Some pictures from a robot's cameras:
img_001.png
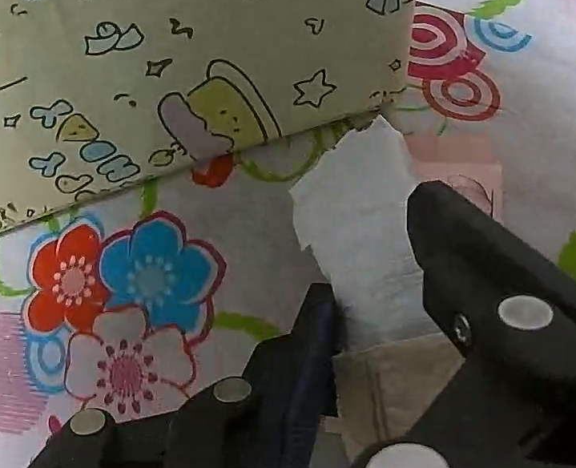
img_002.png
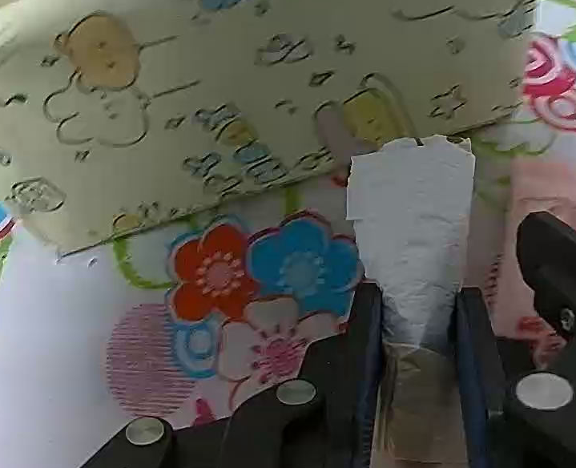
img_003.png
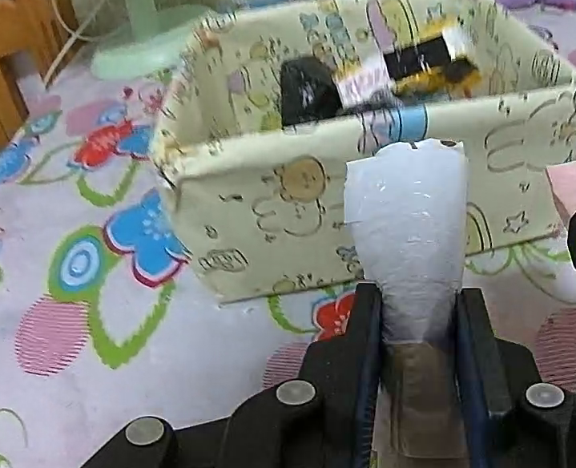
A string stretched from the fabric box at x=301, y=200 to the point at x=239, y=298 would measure 2.9 inches.
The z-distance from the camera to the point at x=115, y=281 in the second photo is 6.7 inches.
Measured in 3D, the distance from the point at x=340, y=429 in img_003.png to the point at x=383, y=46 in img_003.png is 11.1 inches.
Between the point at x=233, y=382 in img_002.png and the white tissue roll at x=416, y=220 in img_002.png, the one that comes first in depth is the white tissue roll at x=416, y=220 in img_002.png.
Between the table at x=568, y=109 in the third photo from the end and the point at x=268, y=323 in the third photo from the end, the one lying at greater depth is the table at x=568, y=109 in the third photo from the end.
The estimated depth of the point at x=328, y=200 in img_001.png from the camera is 4.7 inches.
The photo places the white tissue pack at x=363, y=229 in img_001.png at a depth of 4.4 inches.
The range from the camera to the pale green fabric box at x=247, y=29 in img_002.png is 4.7 inches.
